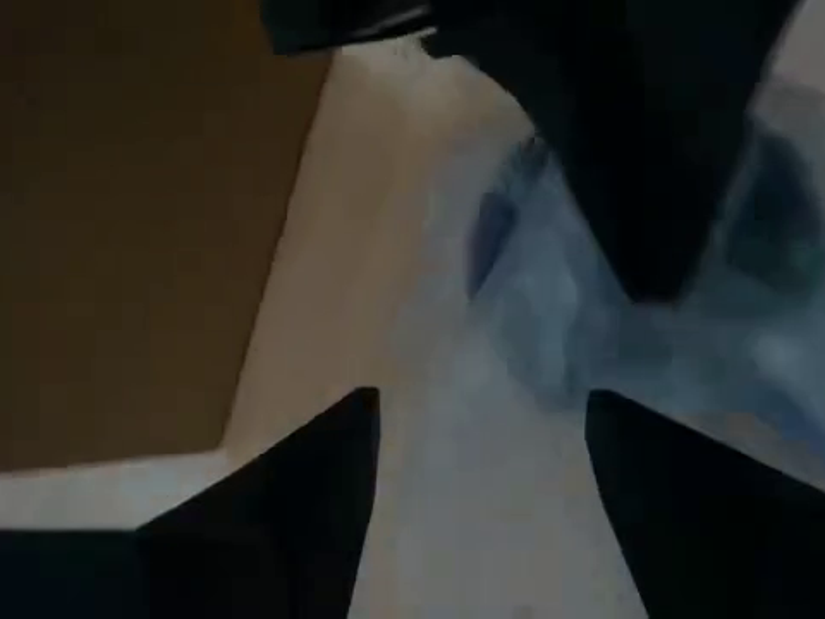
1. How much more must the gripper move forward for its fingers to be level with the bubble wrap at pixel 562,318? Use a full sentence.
The forward offset of the bubble wrap at pixel 562,318 from the gripper's fingertips along the tool axis is 13.7 cm.
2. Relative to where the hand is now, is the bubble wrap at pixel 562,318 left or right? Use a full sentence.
The lateral correction needed for the bubble wrap at pixel 562,318 is to the right.
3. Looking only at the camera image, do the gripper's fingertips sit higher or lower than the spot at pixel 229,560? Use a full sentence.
In the camera image, the gripper's fingertips appear higher than the spot at pixel 229,560.
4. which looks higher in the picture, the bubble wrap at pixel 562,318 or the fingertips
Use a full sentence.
In the picture, the bubble wrap at pixel 562,318 appears higher than the fingertips.
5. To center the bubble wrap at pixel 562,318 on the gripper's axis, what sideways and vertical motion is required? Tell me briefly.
It's 4.9 cm right and 3.1 cm down.
